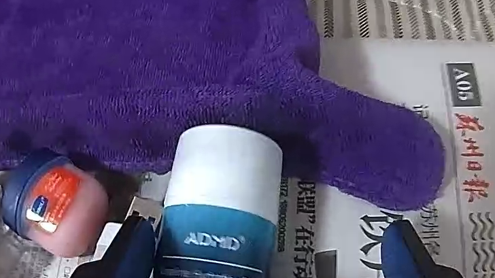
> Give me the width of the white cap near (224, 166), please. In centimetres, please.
3.3 cm
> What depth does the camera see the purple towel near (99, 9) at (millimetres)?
200 mm
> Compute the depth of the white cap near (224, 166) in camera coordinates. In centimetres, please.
11.9 cm
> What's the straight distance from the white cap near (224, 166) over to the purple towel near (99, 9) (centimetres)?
13.0 cm
